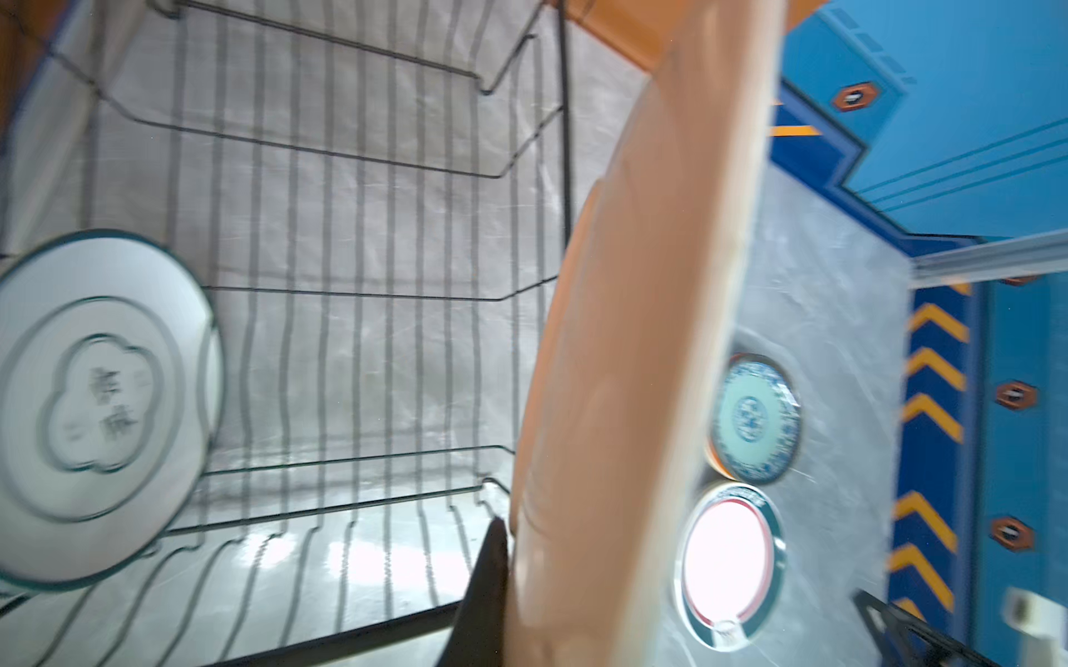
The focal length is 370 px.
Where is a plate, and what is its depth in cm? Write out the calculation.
Location: (109, 334)
Edge pixels: (111, 232), (111, 571)
Size in the image = 571 - 232 = 339 px
Actual size ~ 18.1 cm
Distance = focal length * actual size / size in the image = 370 * 18.1 / 339 = 19.8 cm
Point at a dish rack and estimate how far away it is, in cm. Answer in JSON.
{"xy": [331, 147], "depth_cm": 34.2}
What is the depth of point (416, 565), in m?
0.352
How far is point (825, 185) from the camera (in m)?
0.617
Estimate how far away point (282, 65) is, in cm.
33.1
